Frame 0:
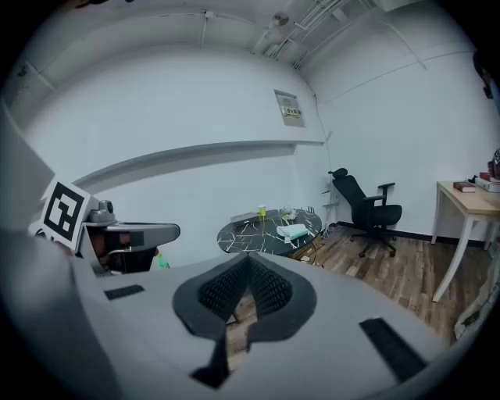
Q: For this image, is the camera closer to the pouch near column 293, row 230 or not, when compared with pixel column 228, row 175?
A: yep
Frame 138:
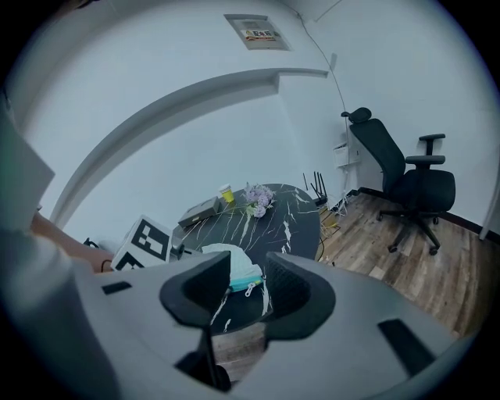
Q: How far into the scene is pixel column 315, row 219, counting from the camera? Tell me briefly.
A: Depth: 0.31 meters.
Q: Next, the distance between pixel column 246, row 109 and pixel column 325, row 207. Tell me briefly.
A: 1.05 meters or so.
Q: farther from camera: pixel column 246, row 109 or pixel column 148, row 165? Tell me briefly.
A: Pixel column 246, row 109 sits farther back.
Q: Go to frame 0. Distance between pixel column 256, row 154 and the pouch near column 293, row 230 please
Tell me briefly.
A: ~0.98 meters
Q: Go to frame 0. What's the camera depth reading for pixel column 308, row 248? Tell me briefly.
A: 1.32 meters from the camera.
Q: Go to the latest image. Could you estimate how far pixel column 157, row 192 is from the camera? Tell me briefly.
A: The camera is 0.72 meters from pixel column 157, row 192.
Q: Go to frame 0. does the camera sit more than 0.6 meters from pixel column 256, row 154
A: yep
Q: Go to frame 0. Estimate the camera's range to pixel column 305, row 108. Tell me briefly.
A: 1.46 meters, roughly.
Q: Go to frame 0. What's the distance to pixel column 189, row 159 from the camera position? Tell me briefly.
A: It's roughly 1.02 meters from the lens.
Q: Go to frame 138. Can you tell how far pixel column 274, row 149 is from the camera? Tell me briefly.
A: It's about 0.92 meters away.
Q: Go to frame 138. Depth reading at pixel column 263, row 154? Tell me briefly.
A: 0.90 meters.
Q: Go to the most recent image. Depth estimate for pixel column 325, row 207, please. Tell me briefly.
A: 0.96 meters, roughly.
